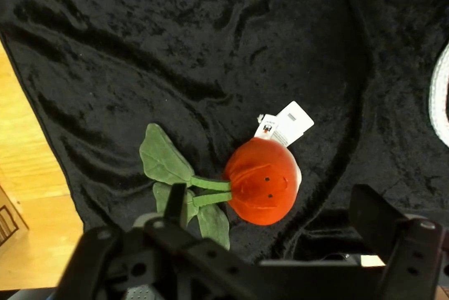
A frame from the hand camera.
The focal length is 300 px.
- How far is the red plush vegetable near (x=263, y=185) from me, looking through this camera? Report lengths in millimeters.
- Close to 272 millimeters.
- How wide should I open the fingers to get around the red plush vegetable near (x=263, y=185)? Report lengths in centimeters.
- About 7.1 centimeters.
